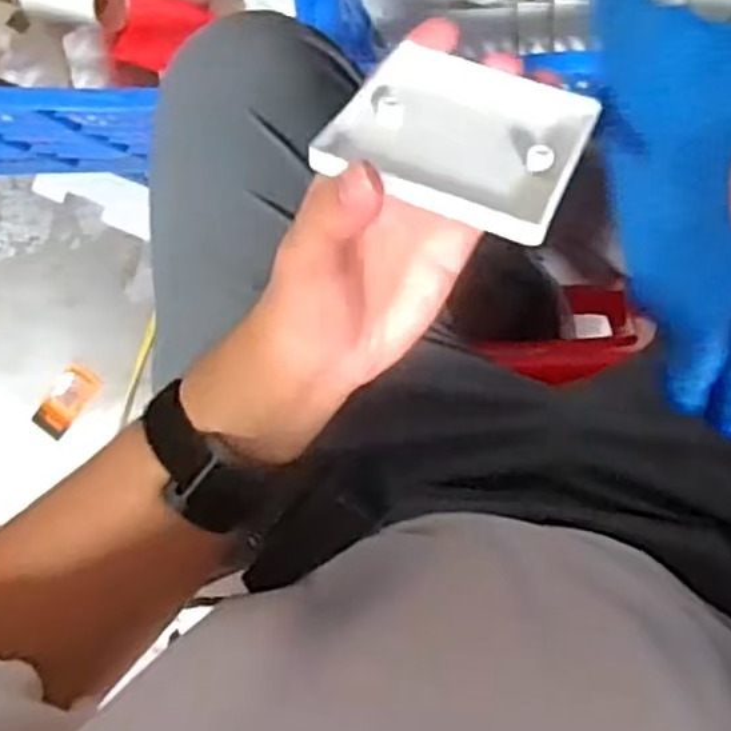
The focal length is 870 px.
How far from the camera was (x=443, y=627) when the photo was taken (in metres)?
0.373

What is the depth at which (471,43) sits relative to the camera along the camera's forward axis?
839 mm

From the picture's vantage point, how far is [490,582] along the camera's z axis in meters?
0.396

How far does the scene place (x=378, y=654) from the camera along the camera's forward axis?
359 millimetres

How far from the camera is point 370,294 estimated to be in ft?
1.198

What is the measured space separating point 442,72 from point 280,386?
0.144 metres

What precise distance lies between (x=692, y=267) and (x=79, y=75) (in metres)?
0.820

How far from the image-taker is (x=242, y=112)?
0.481m

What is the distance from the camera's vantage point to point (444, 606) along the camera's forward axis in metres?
0.385

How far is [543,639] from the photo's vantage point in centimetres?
36.5

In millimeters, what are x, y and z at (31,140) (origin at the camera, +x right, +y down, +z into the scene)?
(-373, -260, 999)

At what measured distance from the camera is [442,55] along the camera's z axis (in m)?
0.338

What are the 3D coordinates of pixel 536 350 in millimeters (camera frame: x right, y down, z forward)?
(131, -15, 652)

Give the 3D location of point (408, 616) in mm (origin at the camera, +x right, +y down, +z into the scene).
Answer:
(20, 102, 381)
